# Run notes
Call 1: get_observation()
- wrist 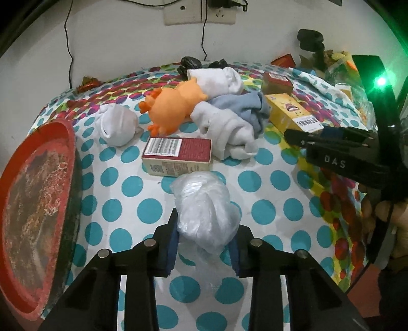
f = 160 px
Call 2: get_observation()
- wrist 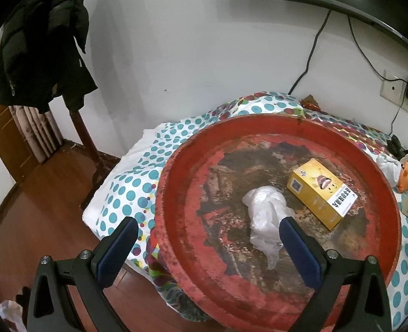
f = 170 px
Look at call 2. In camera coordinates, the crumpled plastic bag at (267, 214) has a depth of 13.7 cm.
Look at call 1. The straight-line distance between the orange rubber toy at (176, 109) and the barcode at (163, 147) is 5.2 cm.
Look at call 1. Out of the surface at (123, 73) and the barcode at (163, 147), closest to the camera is the barcode at (163, 147).
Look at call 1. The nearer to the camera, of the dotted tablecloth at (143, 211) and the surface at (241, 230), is the surface at (241, 230).
